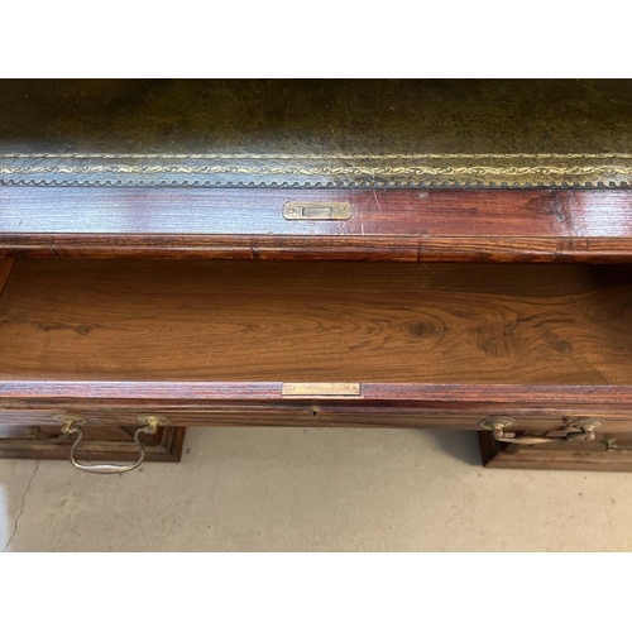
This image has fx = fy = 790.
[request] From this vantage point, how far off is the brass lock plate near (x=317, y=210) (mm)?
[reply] Around 746 millimeters.
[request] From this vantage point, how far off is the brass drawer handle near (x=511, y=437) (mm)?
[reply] Around 758 millimeters.
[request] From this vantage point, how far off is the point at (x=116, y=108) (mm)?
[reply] Around 816 millimeters.
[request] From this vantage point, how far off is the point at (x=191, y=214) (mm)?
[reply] Around 748 millimeters.
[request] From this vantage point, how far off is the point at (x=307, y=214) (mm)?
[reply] Around 745 millimeters.
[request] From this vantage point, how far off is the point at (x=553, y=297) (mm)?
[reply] Around 876 millimeters.
